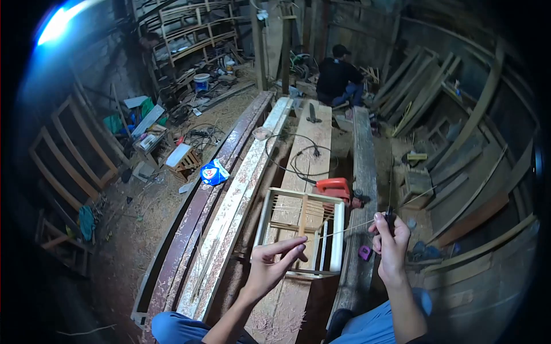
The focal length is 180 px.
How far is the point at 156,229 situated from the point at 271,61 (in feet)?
11.107

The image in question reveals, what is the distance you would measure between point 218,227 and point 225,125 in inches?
70.73

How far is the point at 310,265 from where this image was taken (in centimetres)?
67.0

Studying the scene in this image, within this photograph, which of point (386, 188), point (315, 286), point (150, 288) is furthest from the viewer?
point (386, 188)

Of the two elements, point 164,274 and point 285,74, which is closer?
point 164,274

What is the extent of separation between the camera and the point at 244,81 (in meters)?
3.004

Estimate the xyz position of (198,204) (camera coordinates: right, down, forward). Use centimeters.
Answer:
(-40.5, 15.8, 84.2)

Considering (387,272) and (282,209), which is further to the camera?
(282,209)

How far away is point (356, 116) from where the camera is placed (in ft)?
4.281

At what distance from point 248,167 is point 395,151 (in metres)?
1.757

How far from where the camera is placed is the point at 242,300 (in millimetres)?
251

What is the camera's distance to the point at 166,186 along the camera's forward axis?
5.409ft

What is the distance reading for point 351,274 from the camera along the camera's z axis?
0.636 m

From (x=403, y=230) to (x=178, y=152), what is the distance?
1.756 m

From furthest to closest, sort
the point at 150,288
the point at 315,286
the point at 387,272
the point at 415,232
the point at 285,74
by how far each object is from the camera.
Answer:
the point at 285,74 > the point at 415,232 > the point at 315,286 > the point at 150,288 > the point at 387,272

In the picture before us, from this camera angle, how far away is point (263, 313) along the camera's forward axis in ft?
1.805

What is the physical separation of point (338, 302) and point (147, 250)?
1.551 metres

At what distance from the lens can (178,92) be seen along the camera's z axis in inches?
104.71

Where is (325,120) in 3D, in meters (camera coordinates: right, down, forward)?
(0.364, -0.406, 1.241)

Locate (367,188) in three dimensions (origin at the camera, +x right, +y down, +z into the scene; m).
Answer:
(0.500, 0.078, 0.877)

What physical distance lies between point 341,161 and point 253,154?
40.74 inches

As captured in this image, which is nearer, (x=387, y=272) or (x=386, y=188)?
(x=387, y=272)

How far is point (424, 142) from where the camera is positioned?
63.74 inches
